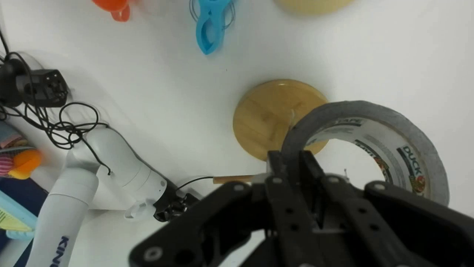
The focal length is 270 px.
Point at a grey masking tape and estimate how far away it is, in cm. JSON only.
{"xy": [361, 122], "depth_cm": 17.5}
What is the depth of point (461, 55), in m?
0.331
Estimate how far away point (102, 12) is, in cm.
38.8
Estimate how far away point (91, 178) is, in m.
0.525
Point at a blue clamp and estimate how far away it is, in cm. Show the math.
Pixel: (206, 46)
Opposite edges: (196, 25), (224, 27)
Size in the image = √((224 − 196)² + (27 − 25)²) = 28 px
Real size ≈ 3.6 cm
Distance = focal length × real size ÷ size in the image = 270 × 3.6 ÷ 28 = 34.7 cm
